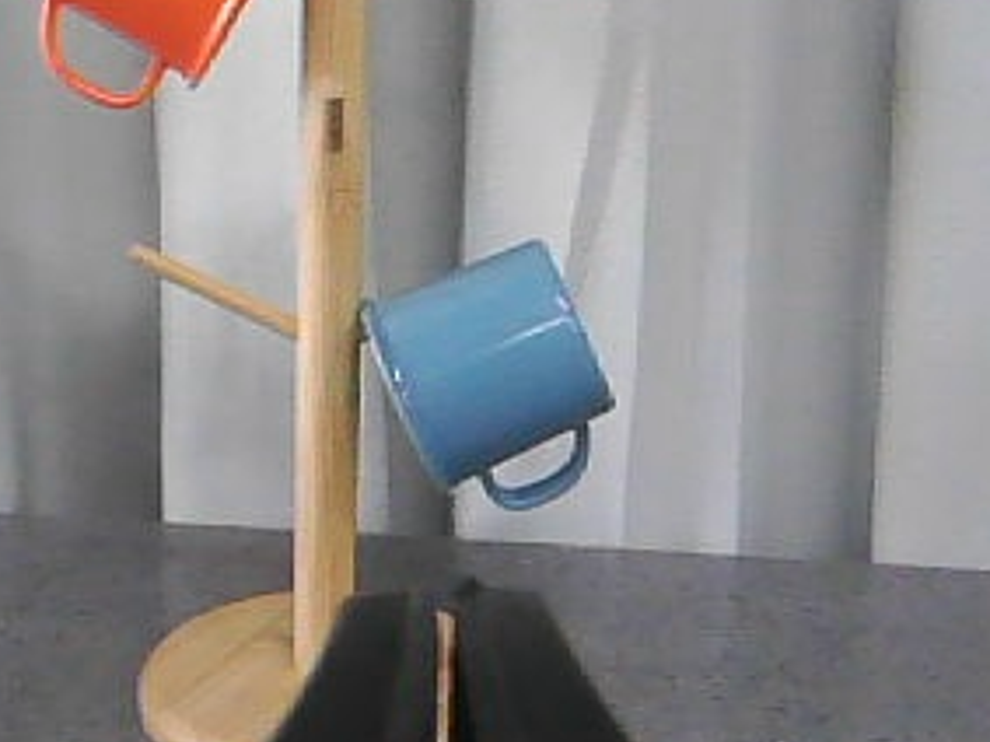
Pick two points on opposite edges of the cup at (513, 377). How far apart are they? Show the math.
Physical span ≈ 6.8 cm
Edges: (402, 424), (589, 346)
Apparent span = √((589 - 402)² + (424 - 346)²) = 203 px
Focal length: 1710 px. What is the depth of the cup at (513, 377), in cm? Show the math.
Depth = focal length · physical span / apparent span = 1710 · 6.8 / 203 = 57.3 cm
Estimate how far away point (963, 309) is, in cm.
71.2
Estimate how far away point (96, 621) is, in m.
0.68
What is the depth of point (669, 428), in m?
0.74
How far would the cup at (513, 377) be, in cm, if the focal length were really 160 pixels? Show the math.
Depth = focal length · physical span / apparent span = 160 · 6.8 / 203 = 5.4 cm
